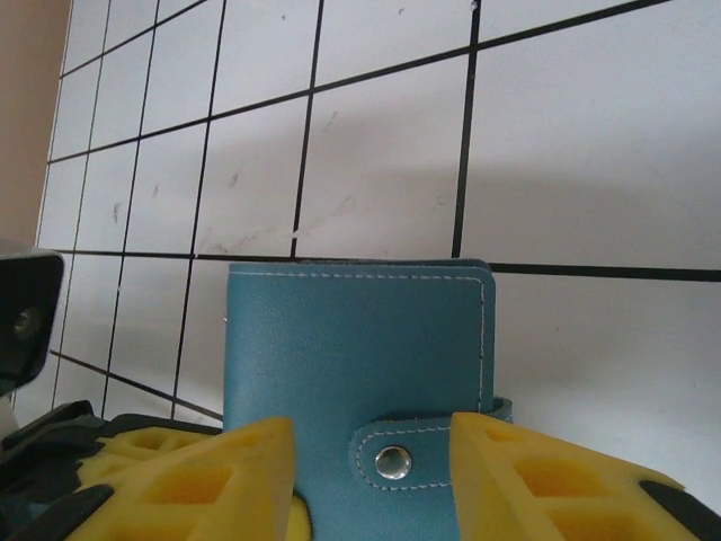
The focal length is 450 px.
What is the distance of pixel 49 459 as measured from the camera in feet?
0.44

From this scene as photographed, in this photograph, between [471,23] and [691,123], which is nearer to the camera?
[691,123]

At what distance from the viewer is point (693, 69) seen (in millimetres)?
151

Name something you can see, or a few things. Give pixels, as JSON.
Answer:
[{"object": "folded card holder", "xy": [350, 338]}]

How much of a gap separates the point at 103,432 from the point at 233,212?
0.17 m

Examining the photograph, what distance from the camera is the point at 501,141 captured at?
0.19m

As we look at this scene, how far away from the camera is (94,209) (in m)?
0.42

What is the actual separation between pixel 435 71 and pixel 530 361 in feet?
0.46

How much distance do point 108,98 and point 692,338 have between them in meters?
0.49

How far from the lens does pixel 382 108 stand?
0.23 metres

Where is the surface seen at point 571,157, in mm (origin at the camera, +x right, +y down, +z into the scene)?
(82, -46, 171)

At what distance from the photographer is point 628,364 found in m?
0.15

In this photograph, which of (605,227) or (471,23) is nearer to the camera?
(605,227)

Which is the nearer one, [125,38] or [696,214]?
[696,214]

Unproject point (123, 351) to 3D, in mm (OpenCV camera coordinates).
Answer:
(-191, 61, 357)

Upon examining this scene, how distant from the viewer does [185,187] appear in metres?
0.33

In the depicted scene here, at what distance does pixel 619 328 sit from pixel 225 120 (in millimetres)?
270

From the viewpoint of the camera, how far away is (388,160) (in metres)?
0.22
